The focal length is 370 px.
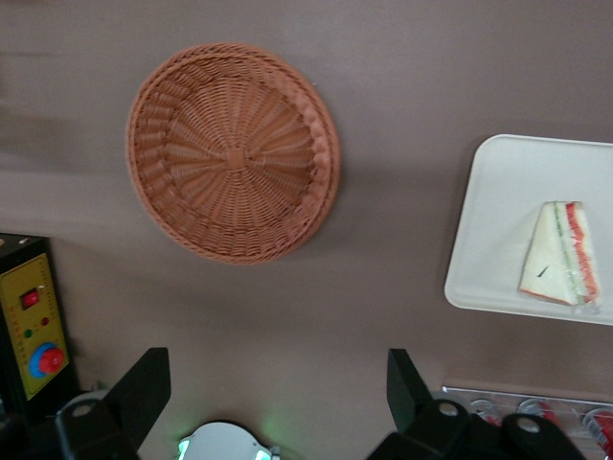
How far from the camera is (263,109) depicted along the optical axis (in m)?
0.509

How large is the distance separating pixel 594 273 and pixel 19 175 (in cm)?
85.0

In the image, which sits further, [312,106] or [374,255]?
[374,255]

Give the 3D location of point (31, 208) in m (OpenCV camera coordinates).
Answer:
(-0.464, -0.044, 0.616)

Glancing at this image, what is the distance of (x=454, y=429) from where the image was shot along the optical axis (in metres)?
0.095

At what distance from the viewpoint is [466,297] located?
579 mm

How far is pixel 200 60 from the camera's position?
470mm

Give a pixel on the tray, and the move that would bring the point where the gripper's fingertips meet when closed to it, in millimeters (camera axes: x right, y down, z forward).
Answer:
(498, 219), offset (285, -74, 369)

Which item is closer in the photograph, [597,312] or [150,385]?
[150,385]

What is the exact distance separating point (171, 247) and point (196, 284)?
2.93 inches

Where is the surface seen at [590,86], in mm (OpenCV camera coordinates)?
(353, -186, 463)

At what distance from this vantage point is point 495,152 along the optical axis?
50.1 cm

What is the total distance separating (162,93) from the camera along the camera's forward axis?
0.494 metres

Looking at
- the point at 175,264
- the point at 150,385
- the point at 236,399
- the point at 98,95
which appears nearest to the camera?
the point at 150,385

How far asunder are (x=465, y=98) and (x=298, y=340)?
0.457 metres

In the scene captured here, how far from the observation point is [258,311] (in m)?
0.636

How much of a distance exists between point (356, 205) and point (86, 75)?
0.433 meters

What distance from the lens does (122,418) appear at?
113 mm
